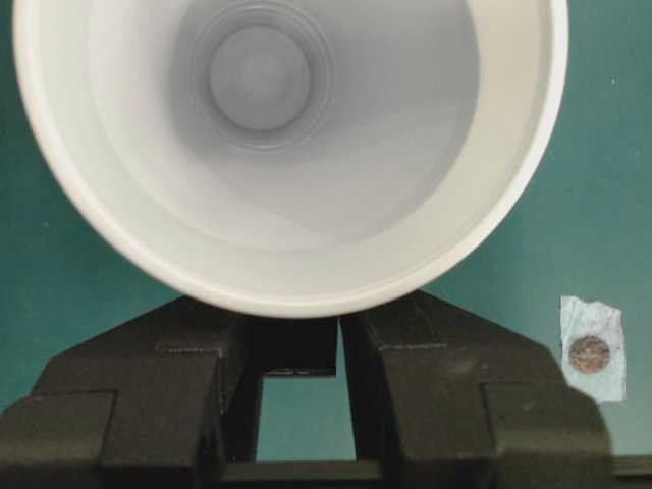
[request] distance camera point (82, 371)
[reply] 8.7 centimetres
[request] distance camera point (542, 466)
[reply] 7.2 centimetres
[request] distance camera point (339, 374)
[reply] 18.8 centimetres
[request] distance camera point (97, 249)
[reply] 19.0 centimetres
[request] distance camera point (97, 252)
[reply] 19.0 centimetres
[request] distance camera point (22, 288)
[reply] 19.2 centimetres
